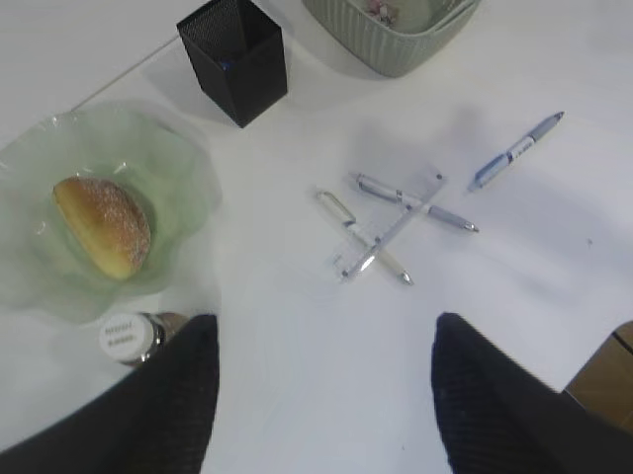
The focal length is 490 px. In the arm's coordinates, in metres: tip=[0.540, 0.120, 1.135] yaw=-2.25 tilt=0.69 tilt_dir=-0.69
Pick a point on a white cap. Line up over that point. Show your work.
White cap: pixel (126, 336)
Where the gripper would land: (315, 376)
Offset right in the picture ~ -0.124 m
Offset up in the picture ~ 0.022 m
Picture right, in the arm's axes = (cos(yaw), sin(yaw)) = (cos(-2.25), sin(-2.25)) = (-0.628, -0.778)
Picture up, in the arm's axes = (-sin(yaw), cos(yaw)) = (0.778, -0.628)
Move = offset right * picture right + offset up * picture up = -0.124 * (-0.628, -0.778) + 0.022 * (0.778, -0.628) = (0.095, 0.083) m
Goal = tip + move = (0.540, 0.120) + (0.095, 0.083) = (0.635, 0.203) m
Length of the move = sqrt(0.095**2 + 0.083**2) = 0.126 m
Lined up before the move (within 0.02 m)? 0.126 >= 0.02, so no
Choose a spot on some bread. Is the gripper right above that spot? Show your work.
Bread: pixel (102, 214)
Where the gripper would land: (315, 376)
Offset right in the picture ~ -0.198 m
Offset up in the picture ~ 0.141 m
Picture right, in the arm's axes = (cos(yaw), sin(yaw)) = (cos(-2.25), sin(-2.25)) = (-0.628, -0.778)
Picture up, in the arm's axes = (-sin(yaw), cos(yaw)) = (0.778, -0.628)
Move = offset right * picture right + offset up * picture up = -0.198 * (-0.628, -0.778) + 0.141 * (0.778, -0.628) = (0.234, 0.065) m
Goal = tip + move = (0.540, 0.120) + (0.234, 0.065) = (0.774, 0.185) m
Length of the move = sqrt(0.234**2 + 0.065**2) = 0.243 m
Lined up (within 0.02 m)? 0.243 >= 0.02, so no
